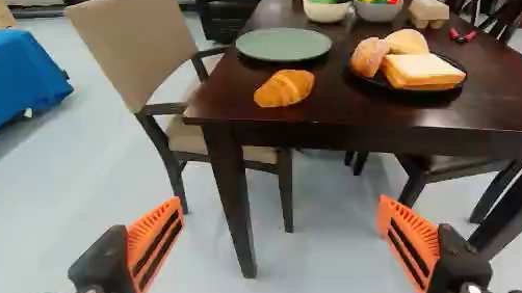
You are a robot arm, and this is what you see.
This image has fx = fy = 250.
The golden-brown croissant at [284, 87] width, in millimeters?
Around 68 mm, I'd say.
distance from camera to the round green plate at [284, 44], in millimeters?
I'd estimate 691 mm.
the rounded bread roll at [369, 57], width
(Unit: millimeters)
Something like 62 mm.
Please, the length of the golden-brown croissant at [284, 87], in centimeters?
Best guess, 10.4 cm.
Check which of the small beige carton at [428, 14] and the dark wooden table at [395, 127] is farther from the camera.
My answer is the small beige carton.
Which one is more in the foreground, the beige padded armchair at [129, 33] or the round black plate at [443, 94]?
the round black plate
